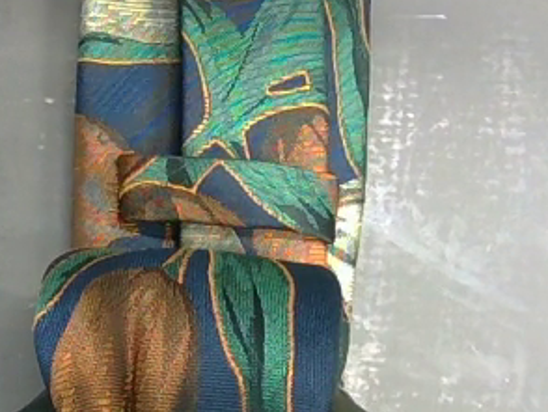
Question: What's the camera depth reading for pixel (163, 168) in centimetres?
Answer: About 13.9 cm.

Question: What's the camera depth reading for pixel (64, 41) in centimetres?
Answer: About 15.9 cm.

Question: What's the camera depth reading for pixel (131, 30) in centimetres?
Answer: About 15.3 cm.

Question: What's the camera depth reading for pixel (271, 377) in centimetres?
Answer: About 9.9 cm.

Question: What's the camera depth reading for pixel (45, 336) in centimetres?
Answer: About 9.8 cm.

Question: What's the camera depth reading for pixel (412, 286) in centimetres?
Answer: About 16.5 cm.

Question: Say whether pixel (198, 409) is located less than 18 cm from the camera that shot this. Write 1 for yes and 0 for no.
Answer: 1

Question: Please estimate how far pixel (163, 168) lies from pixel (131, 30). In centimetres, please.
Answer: About 3.3 cm.

